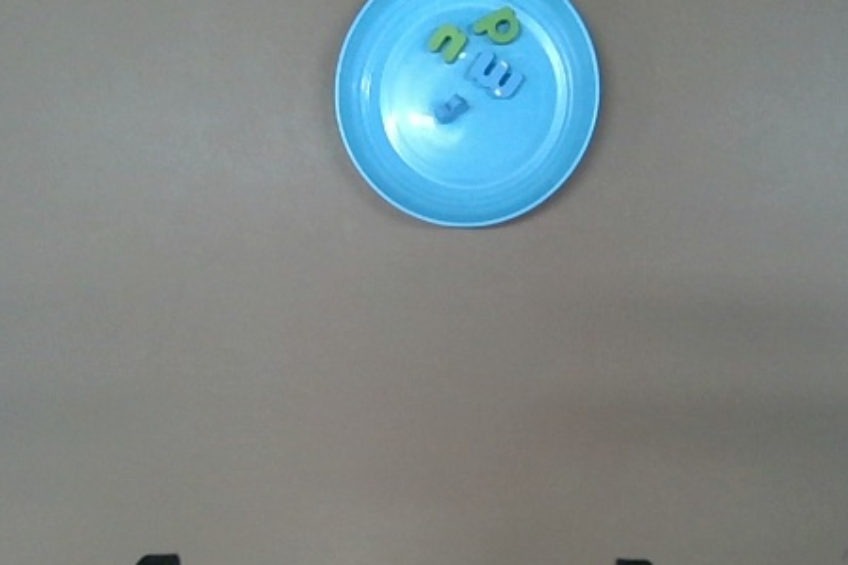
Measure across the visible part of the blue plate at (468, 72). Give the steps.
Physical span ≈ 19.8 cm
Edge pixels: (336, 90), (600, 90)
Apparent span = 600 - 336 = 264 px
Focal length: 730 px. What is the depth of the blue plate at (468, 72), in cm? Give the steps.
Depth = focal length · physical span / apparent span = 730 · 19.8 / 264 = 54.8 cm
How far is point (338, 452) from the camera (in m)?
0.627
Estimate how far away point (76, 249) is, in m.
0.613
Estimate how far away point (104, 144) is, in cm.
59.7
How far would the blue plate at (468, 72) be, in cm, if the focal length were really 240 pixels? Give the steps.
Depth = focal length · physical span / apparent span = 240 · 19.8 / 264 = 18.0 cm
